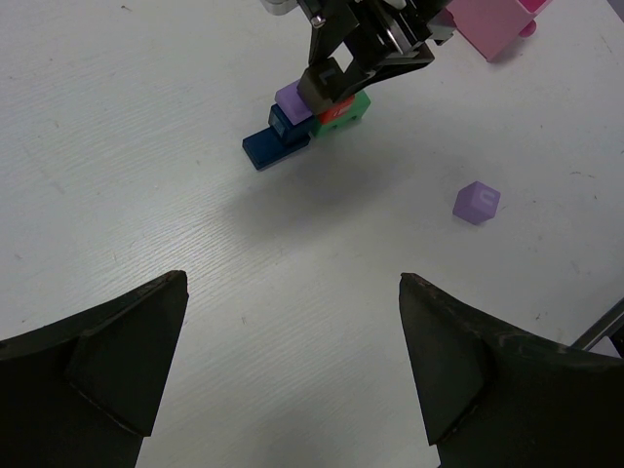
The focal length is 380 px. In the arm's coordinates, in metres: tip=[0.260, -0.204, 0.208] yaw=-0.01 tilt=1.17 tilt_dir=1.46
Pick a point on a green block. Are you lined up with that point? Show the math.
Green block: pixel (361, 104)
Going straight down, the gripper lands at: (246, 315)
Offset right in the image ≈ 0.098 m
Offset up in the image ≈ 0.202 m
Image right, in the arm's axes = (cos(yaw), sin(yaw)) = (cos(-0.01), sin(-0.01)) = (1.000, -0.010)
Image up, in the arm's axes = (-sin(yaw), cos(yaw)) = (0.010, 1.000)
Move = offset right · image right + offset up · image up = 0.098 · (1.000, -0.010) + 0.202 · (0.010, 1.000) = (0.100, 0.201) m
Target = tip + move = (0.260, -0.204) + (0.100, 0.201) = (0.360, -0.003) m
Distance to move = √(0.100² + 0.201²) = 0.225 m
Lined up (within 0.02 m)? 0.225 ≥ 0.02, so no
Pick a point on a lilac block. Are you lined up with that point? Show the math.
Lilac block: pixel (478, 200)
Going straight down, the gripper lands at: (246, 315)
Offset right in the image ≈ 0.218 m
Offset up in the image ≈ 0.115 m
Image right, in the arm's axes = (cos(yaw), sin(yaw)) = (cos(-0.01), sin(-0.01)) = (1.000, -0.010)
Image up, in the arm's axes = (-sin(yaw), cos(yaw)) = (0.010, 1.000)
Move = offset right · image right + offset up · image up = 0.218 · (1.000, -0.010) + 0.115 · (0.010, 1.000) = (0.219, 0.113) m
Target = tip + move = (0.260, -0.204) + (0.219, 0.113) = (0.479, -0.091) m
Distance to move = √(0.219² + 0.113²) = 0.246 m
Lined up (within 0.02 m)? 0.246 ≥ 0.02, so no
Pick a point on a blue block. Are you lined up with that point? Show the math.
Blue block: pixel (263, 146)
Going straight down, the gripper lands at: (246, 315)
Offset right in the image ≈ 0.006 m
Offset up in the image ≈ 0.155 m
Image right, in the arm's axes = (cos(yaw), sin(yaw)) = (cos(-0.01), sin(-0.01)) = (1.000, -0.010)
Image up, in the arm's axes = (-sin(yaw), cos(yaw)) = (0.010, 1.000)
Move = offset right · image right + offset up · image up = 0.006 · (1.000, -0.010) + 0.155 · (0.010, 1.000) = (0.008, 0.155) m
Target = tip + move = (0.260, -0.204) + (0.008, 0.155) = (0.268, -0.049) m
Distance to move = √(0.008² + 0.155²) = 0.155 m
Lined up (within 0.02 m)? 0.155 ≥ 0.02, so no
